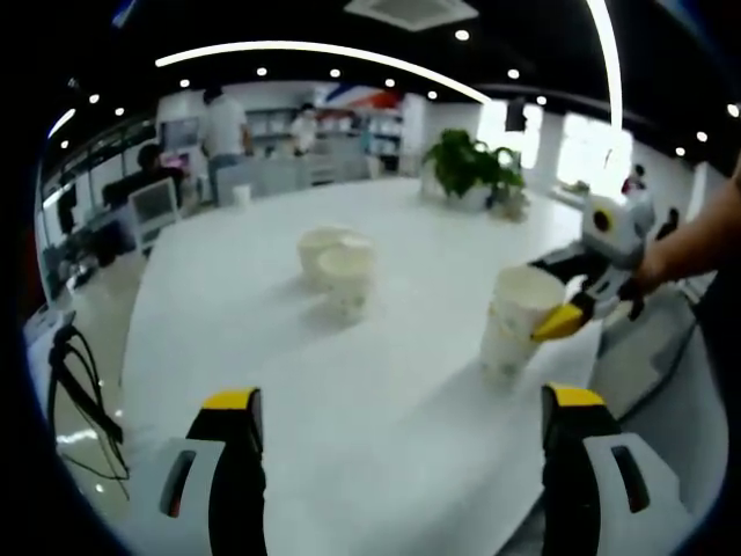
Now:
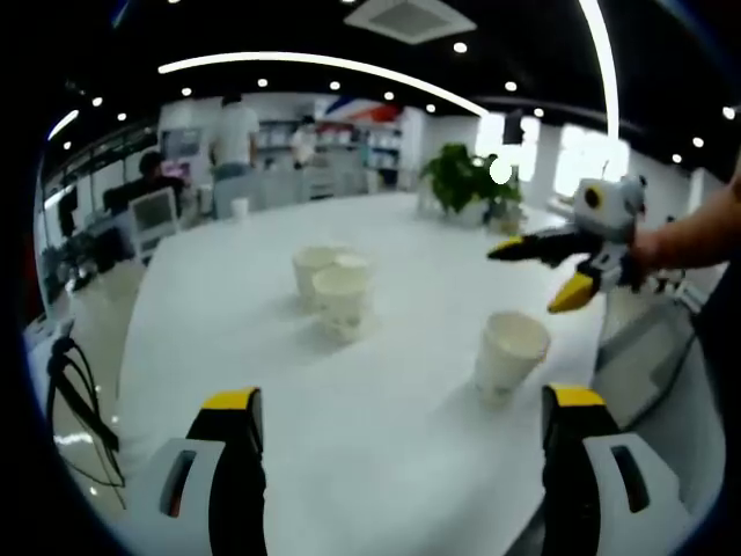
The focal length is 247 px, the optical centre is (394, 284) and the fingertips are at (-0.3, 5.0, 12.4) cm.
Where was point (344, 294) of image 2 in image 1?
[349, 276]
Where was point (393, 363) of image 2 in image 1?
[398, 343]
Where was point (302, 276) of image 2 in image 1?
[307, 258]
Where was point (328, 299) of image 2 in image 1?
[333, 280]
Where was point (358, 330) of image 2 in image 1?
[363, 311]
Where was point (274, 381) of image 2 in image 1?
[278, 367]
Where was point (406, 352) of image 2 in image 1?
[411, 333]
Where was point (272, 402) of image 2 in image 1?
[274, 394]
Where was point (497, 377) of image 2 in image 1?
[503, 354]
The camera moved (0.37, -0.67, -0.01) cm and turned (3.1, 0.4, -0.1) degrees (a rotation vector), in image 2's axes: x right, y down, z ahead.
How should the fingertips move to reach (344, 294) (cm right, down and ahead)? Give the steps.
Match in image 1: (349, 276)
Lens distortion: small
Corrected for the turn = (349, 276) rotated by (-3.1, -0.4, 0.1) degrees = (347, 289)
Disparity in y = 289 - 294 = -5 px, too small to triangulate
Depth by eye ≈ 28.2 cm
Right of the camera = (x - centre x) × depth / focal length = (344 - 394) × 28.2 / 247 = -5.7 cm
Down from the camera = (y - centre y) × depth / focal length = (294 - 284) × 28.2 / 247 = 1.1 cm
From the fingertips = (right, down, depth) - fingertips = (-5.7, 1.1, 28.2) - (-0.3, 5.0, 12.4) = (-5.4, -3.9, 15.8) cm
Would closing now pinch that exact spot? no
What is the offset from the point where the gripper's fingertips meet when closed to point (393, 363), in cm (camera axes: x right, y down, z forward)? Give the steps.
Match in image 1: (398, 343)
Lens distortion: small
Corrected for the turn = (398, 343) rotated by (-3.1, -0.4, 0.1) degrees = (396, 357)
Disparity in y = 357 - 363 = -6 px, too small to triangulate
Depth by eye ≈ 29.9 cm
Right of the camera ≈ -0.2 cm
Down from the camera ≈ 9.9 cm
From the fingertips = (right, down, depth) - fingertips = (-0.2, 9.9, 29.9) - (-0.3, 5.0, 12.4) = (0.1, 4.9, 17.5) cm
Would closing now pinch that exact spot? no
